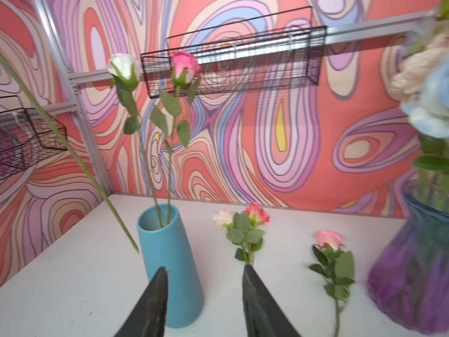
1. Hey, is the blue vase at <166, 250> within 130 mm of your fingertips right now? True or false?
False.
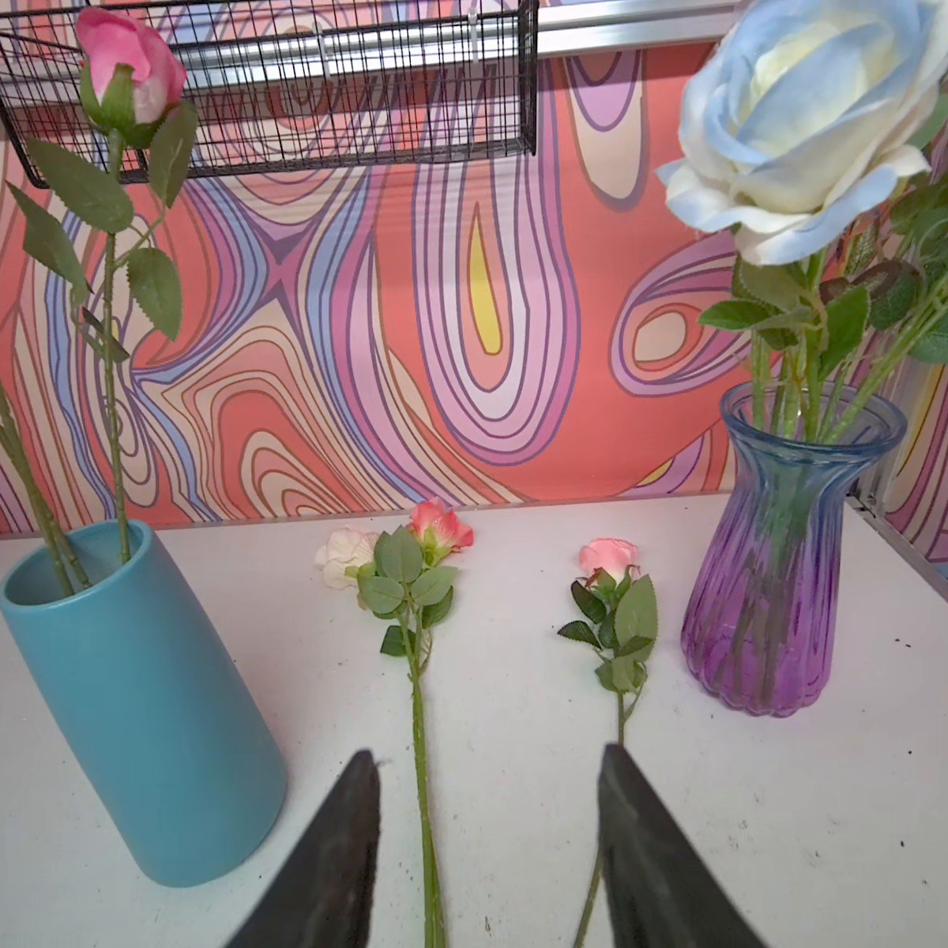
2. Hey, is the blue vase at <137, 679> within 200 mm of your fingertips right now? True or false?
False.
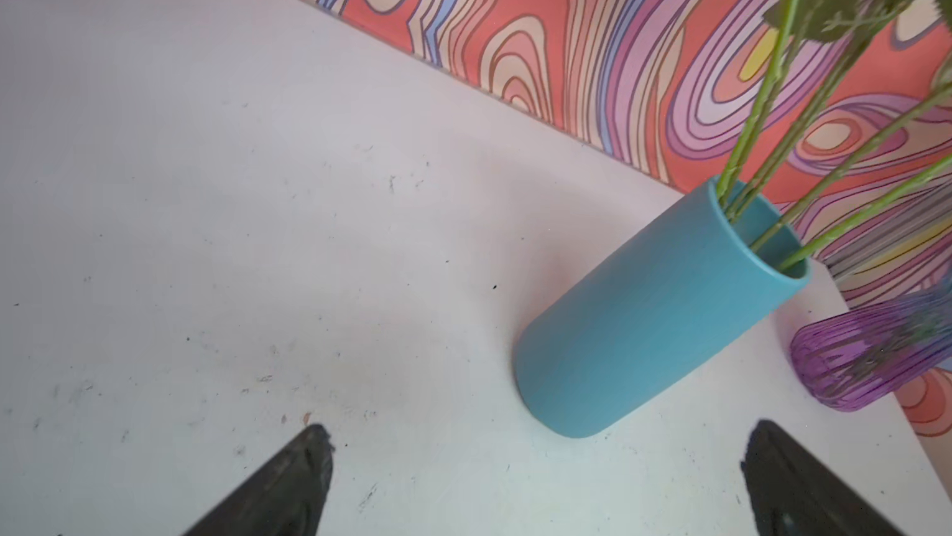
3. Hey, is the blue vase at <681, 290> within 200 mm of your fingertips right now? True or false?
True.
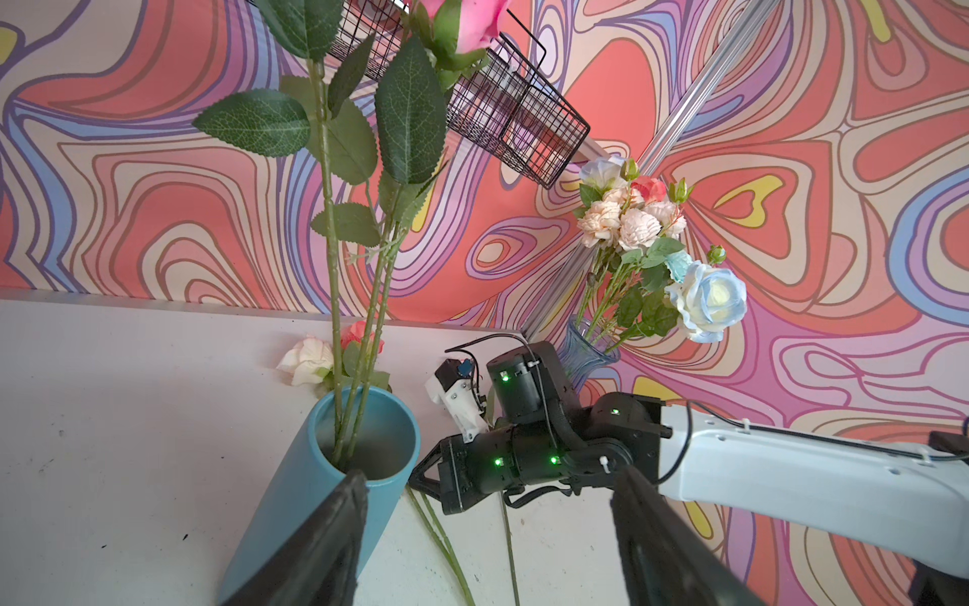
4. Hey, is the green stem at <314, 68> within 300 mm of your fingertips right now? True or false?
True.
